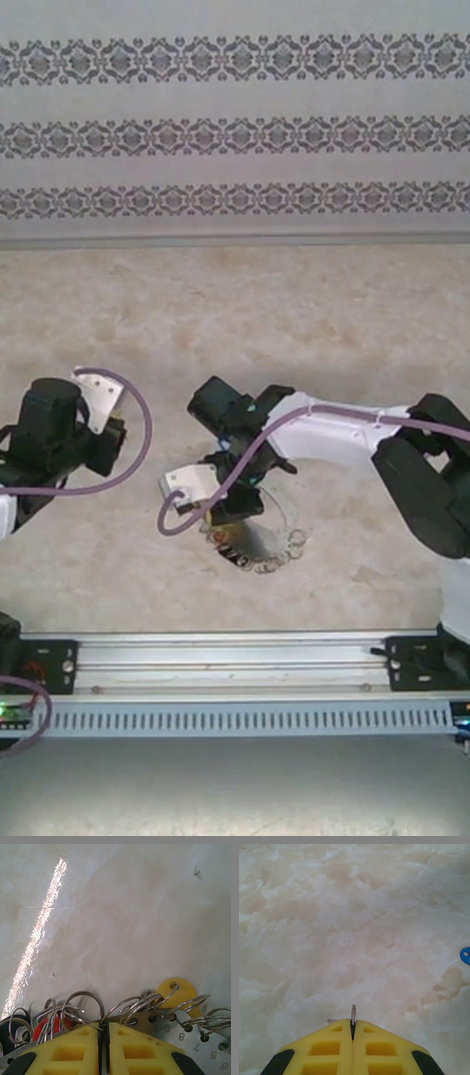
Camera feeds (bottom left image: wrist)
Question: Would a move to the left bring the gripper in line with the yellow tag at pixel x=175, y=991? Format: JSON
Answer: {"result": false}

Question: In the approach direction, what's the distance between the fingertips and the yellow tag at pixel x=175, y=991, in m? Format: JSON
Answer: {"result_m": 0.013}

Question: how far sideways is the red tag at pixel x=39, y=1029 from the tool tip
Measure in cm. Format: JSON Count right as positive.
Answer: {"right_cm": -3.5}

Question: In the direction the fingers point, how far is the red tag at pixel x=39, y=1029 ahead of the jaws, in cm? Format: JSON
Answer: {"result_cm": 0.6}

